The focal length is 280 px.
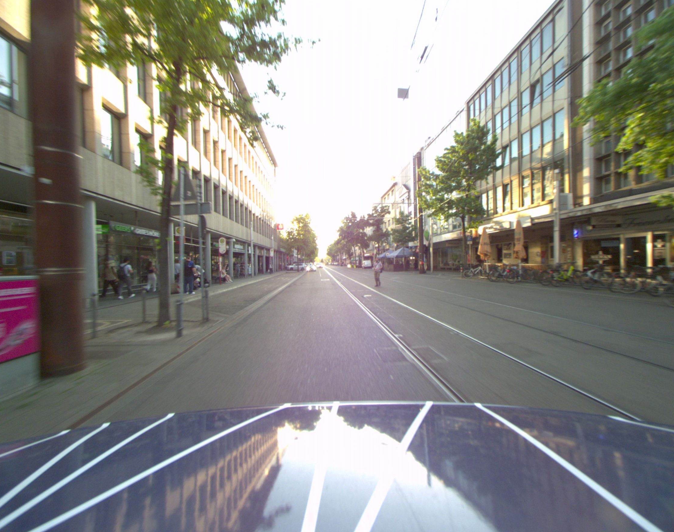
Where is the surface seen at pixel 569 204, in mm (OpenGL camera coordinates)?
(13264, 3489, -15746)

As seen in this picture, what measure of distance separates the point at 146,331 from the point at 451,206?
19410 mm

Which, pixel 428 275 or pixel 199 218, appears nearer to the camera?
pixel 199 218

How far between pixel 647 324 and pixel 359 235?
5939 centimetres

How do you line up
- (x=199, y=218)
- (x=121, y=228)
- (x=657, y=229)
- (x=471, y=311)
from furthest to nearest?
(x=657, y=229)
(x=121, y=228)
(x=471, y=311)
(x=199, y=218)

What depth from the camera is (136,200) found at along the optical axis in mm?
11290

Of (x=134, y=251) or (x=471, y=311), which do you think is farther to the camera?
(x=134, y=251)

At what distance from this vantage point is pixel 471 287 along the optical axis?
15212mm

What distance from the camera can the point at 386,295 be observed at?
1300 centimetres

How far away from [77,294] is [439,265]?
35.8m

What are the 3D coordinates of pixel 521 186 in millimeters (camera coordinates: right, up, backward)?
(13818, 5969, -20655)

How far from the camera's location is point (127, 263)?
12094 millimetres

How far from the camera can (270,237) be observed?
1697 inches

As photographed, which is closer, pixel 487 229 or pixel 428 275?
pixel 487 229

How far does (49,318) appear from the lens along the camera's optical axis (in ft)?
12.2

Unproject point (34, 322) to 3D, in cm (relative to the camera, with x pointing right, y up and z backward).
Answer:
(-403, -75, -365)

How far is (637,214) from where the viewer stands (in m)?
13.3

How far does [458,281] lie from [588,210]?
26.0 feet

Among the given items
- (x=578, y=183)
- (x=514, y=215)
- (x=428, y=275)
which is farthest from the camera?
(x=428, y=275)

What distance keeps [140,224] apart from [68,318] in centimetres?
1328

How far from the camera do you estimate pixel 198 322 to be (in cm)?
786

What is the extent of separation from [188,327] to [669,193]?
16.6m

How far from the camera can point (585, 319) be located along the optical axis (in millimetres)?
7233
